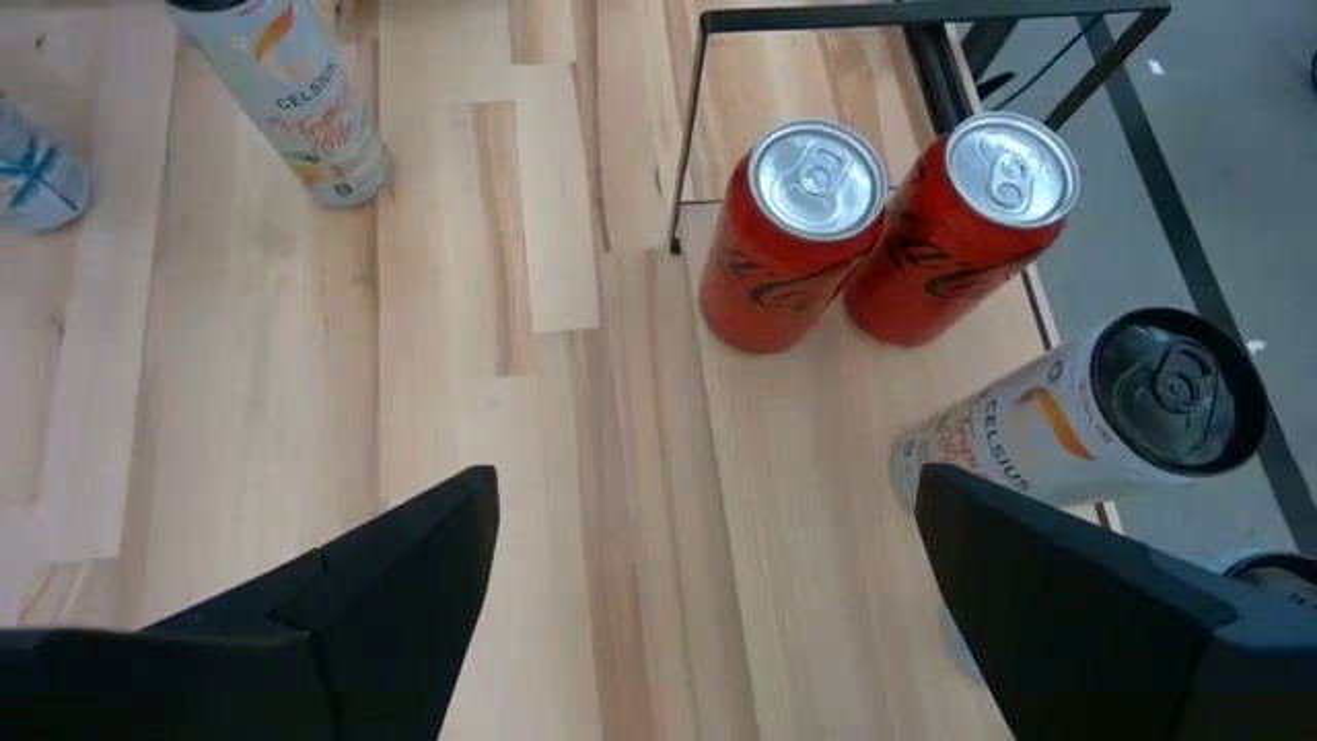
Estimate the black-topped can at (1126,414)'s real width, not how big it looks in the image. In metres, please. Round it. 0.05 metres
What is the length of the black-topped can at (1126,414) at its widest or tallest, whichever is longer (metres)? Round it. 0.15 metres
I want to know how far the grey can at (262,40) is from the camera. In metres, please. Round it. 0.30 metres
